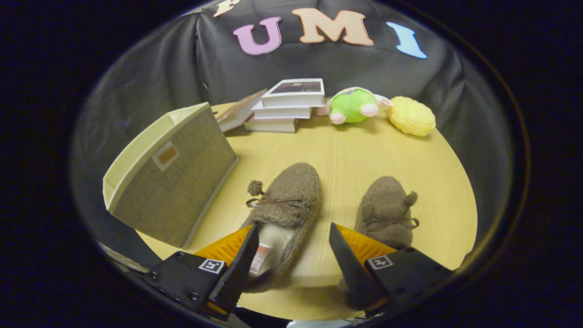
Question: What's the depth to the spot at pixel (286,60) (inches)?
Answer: Somewhere near 23.2 inches.

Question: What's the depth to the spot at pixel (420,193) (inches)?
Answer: Somewhere near 8.9 inches.

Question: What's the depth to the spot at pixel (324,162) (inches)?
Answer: Somewhere near 12.6 inches.

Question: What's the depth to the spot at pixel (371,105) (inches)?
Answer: Somewhere near 12.4 inches.

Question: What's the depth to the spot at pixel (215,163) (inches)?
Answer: Somewhere near 11.1 inches.

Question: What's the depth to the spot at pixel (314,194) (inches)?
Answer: Somewhere near 7.6 inches.

